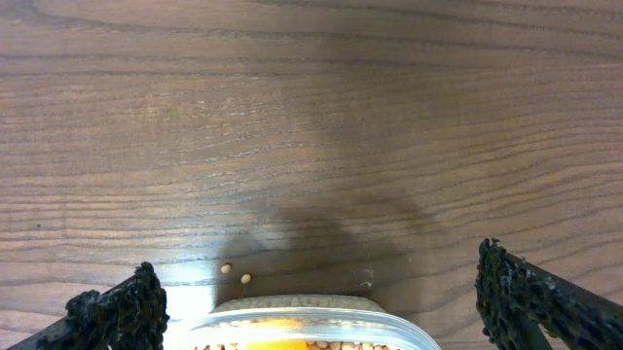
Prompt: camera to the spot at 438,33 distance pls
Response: 216 mm.

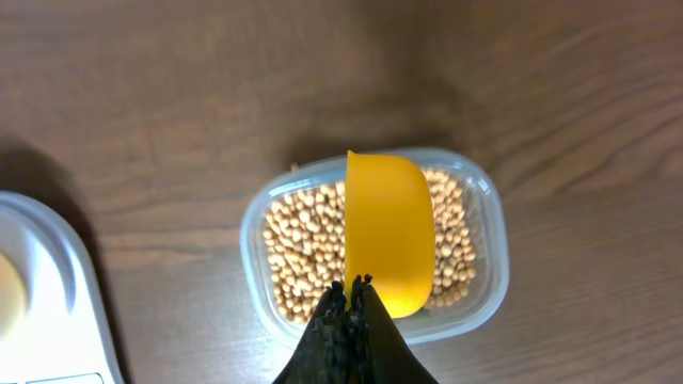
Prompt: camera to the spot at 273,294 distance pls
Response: 230 mm.

